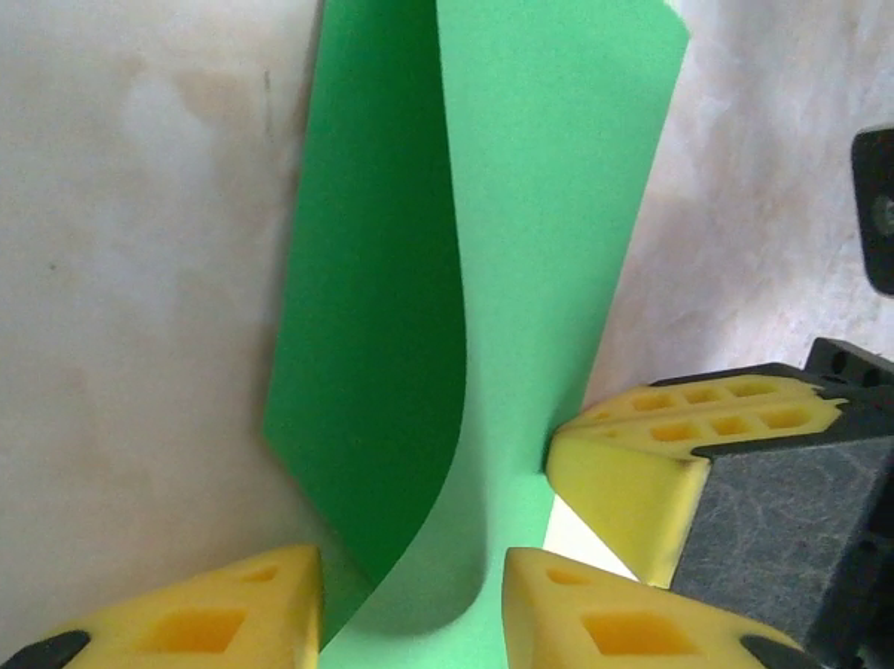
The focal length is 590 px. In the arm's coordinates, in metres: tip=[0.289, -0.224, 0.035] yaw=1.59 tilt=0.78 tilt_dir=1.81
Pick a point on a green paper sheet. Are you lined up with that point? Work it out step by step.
Green paper sheet: at (496, 304)
Spot straight below the gripper: (362, 541)
Error right in the image ≈ 0.042 m
Error up in the image ≈ 0.035 m
Image right, in the arm's axes = (cos(yaw), sin(yaw)) = (cos(1.59), sin(1.59)) = (-0.019, 1.000)
Image up, in the arm's axes = (-sin(yaw), cos(yaw)) = (-1.000, -0.019)
Move = error right * image right + error up * image up = 0.042 * (-0.019, 1.000) + 0.035 * (-1.000, -0.019) = (-0.036, 0.041) m
New position = tip + move = (0.289, -0.224) + (-0.036, 0.041) = (0.253, -0.183) m
Length of the move = sqrt((-0.036)^2 + 0.041^2) = 0.055 m
Lined up (within 0.02 m)? 0.055 >= 0.02, so no
